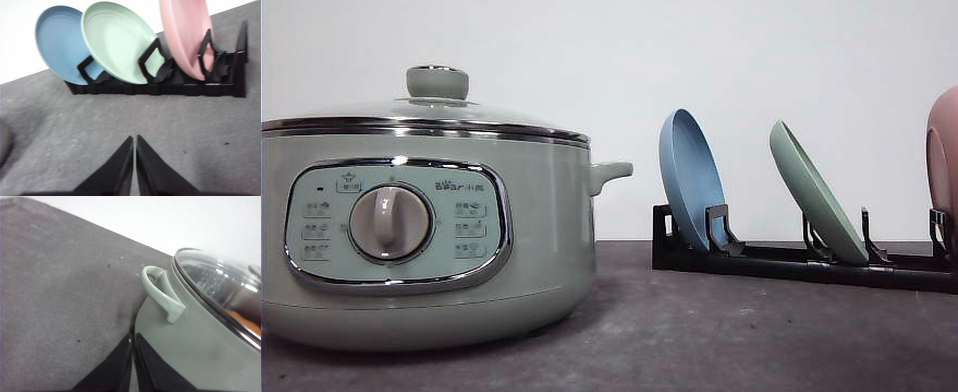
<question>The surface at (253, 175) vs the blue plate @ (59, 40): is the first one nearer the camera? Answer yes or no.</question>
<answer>yes</answer>
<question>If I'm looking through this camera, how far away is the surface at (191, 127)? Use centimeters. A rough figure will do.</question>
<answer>27cm or so.</answer>
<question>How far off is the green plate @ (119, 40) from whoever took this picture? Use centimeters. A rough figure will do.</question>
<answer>The green plate @ (119, 40) sits about 41cm away.</answer>
